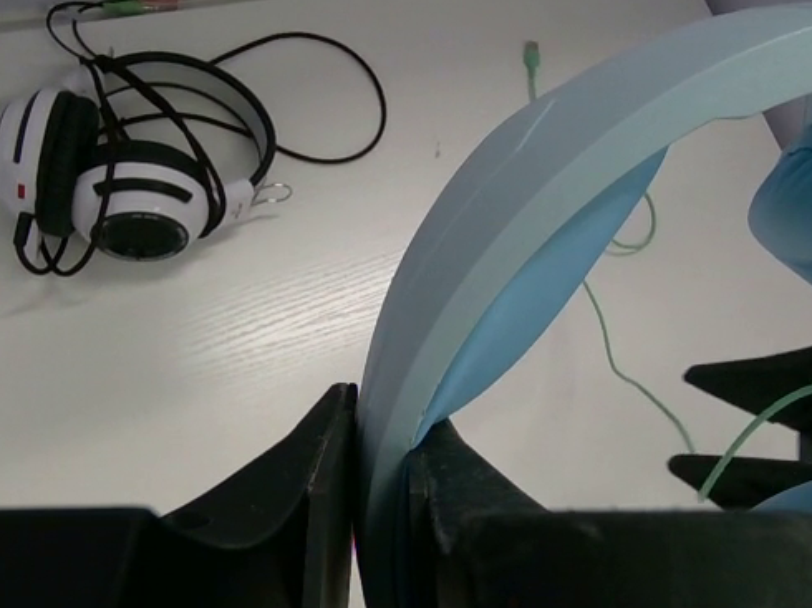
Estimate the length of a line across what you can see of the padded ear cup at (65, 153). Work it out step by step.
Actual size ≈ 9.5 cm
Opposite edges: (46, 232), (80, 97)
Size in pixels = √((80 − 46)² + (232 − 97)²) = 139 px
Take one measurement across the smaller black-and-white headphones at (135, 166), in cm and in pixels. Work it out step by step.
Actual size ≈ 15.5 cm
Opposite edges: (116, 58), (152, 258)
Size in pixels = √((152 − 116)² + (258 − 58)²) = 203 px
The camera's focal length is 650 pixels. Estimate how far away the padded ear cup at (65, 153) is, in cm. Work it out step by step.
Distance from the camera = focal length × actual size / size in pixels = 650 × 9.5 / 139 = 44.4 cm
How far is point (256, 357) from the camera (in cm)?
52.2
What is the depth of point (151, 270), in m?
0.512
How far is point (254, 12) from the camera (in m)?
0.602
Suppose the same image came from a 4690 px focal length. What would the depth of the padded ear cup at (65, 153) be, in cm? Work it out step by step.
Distance from the camera = focal length × actual size / size in pixels = 4690 × 9.5 / 139 = 320.5 cm
